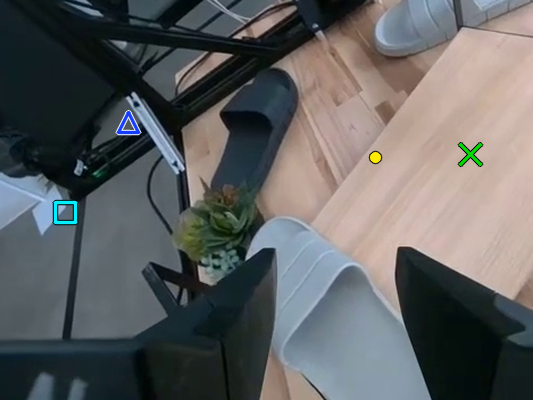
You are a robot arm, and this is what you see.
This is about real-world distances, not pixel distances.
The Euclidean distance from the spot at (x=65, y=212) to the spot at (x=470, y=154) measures 280 cm.
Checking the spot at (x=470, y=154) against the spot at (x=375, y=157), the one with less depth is the spot at (x=470, y=154).
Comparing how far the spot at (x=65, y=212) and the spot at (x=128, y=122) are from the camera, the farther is the spot at (x=65, y=212).
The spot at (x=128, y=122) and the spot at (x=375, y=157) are 54 cm apart.
